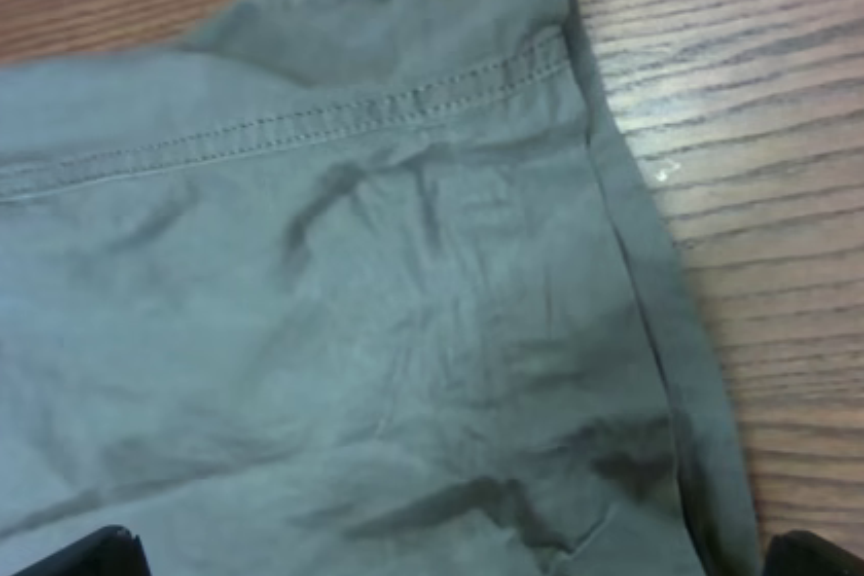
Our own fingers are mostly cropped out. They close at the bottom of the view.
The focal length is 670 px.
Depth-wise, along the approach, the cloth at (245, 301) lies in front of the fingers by 167 mm.
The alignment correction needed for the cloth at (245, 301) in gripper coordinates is 82 mm to the left and 30 mm down.
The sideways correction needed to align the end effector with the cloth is 82 mm to the left.
